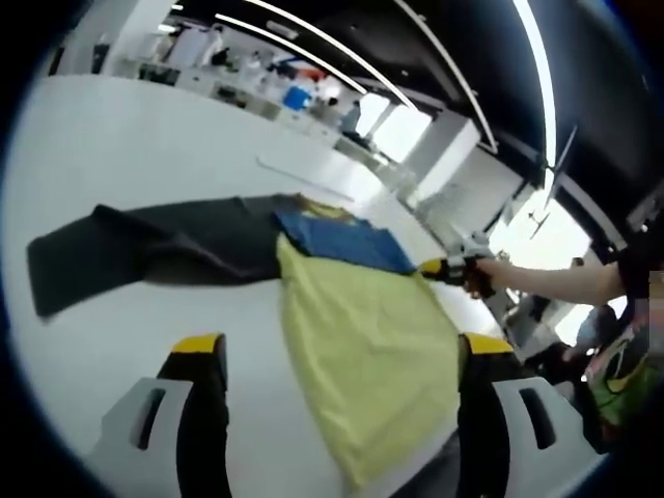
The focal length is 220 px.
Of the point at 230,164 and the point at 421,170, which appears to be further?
the point at 421,170

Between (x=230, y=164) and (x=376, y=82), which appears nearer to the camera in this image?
(x=230, y=164)

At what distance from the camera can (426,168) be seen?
12.900 feet

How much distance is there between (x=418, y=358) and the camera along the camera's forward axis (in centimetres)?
25.8

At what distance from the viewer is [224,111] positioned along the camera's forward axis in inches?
24.35

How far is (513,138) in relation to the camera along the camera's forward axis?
2.755 m

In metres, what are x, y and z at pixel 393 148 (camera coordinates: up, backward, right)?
(2.320, -4.904, 1.285)

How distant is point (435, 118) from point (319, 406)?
5.388 metres

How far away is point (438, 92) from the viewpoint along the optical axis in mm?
3365

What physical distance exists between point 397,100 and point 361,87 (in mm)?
1219

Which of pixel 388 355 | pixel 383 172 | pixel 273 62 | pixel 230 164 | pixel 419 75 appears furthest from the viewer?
pixel 273 62

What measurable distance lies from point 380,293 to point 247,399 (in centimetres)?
24.8

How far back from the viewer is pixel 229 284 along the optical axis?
0.617 ft

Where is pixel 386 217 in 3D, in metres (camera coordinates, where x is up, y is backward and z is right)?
(0.086, -0.684, 0.144)

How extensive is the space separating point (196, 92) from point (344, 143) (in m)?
1.839

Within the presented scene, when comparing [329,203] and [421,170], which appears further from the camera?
[421,170]

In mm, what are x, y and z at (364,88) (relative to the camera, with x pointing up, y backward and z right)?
(4570, -5289, 702)

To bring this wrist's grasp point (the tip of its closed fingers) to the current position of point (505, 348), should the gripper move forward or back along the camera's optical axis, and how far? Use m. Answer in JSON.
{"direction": "back", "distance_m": 0.050}

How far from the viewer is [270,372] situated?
14.8 centimetres

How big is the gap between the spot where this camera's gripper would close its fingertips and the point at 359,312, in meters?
0.146

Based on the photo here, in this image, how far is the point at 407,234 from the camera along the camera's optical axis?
26.62 inches

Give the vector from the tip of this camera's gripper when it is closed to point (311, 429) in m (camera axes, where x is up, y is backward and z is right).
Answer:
(-0.093, -0.001, -0.020)

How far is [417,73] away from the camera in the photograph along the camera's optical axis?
311.0cm

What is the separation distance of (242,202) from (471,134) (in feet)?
15.764

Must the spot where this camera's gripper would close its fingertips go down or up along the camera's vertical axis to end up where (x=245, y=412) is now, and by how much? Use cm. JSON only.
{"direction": "down", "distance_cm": 6.7}

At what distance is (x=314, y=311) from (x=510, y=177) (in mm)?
5013

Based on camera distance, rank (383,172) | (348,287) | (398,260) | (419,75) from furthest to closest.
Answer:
(419,75) > (383,172) > (398,260) > (348,287)
